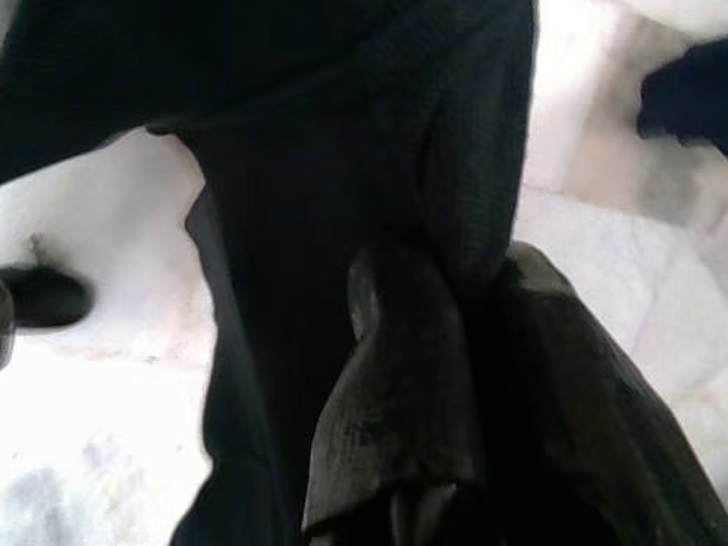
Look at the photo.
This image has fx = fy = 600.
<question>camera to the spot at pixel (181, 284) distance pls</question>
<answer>Approximately 70 cm.</answer>
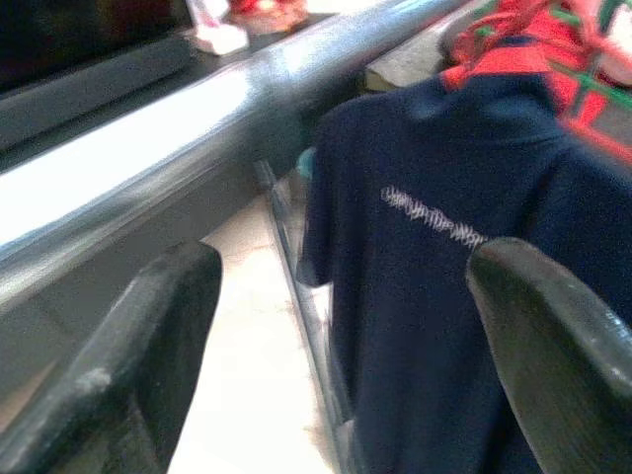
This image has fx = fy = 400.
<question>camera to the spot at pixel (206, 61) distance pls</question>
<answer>Approximately 104 cm.</answer>
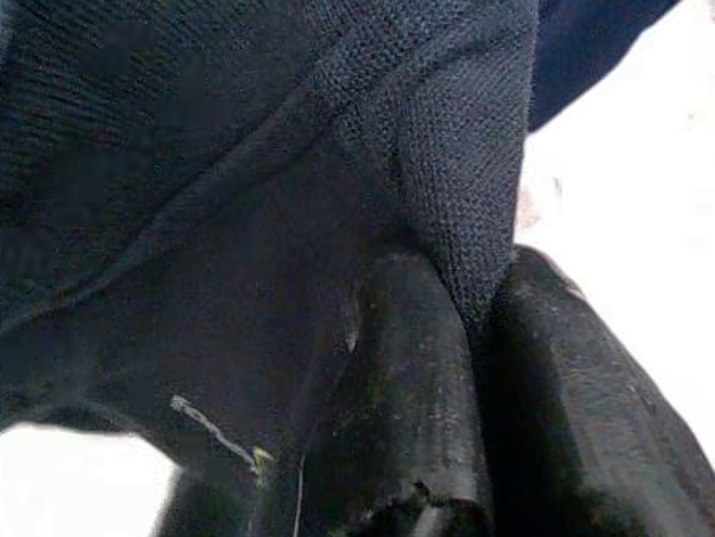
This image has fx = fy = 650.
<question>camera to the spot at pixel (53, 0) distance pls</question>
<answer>Approximately 7 cm.</answer>
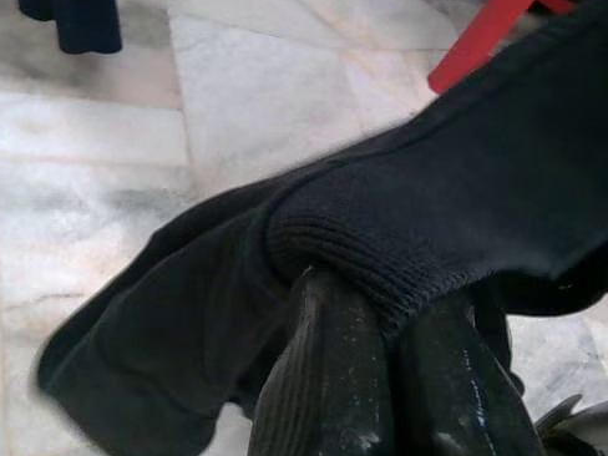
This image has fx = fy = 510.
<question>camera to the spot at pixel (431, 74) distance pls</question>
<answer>Approximately 104 cm.</answer>
